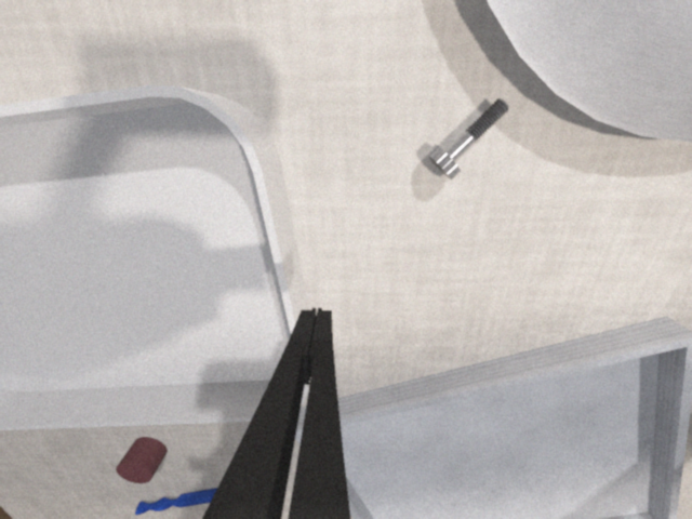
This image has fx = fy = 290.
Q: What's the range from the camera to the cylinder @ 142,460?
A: roughly 25.4 centimeters
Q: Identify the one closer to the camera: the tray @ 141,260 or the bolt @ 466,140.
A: the bolt
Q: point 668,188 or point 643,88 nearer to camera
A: point 643,88
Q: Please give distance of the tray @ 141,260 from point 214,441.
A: roughly 18.9 centimeters
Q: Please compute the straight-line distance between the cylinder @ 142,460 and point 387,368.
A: roughly 23.4 centimeters
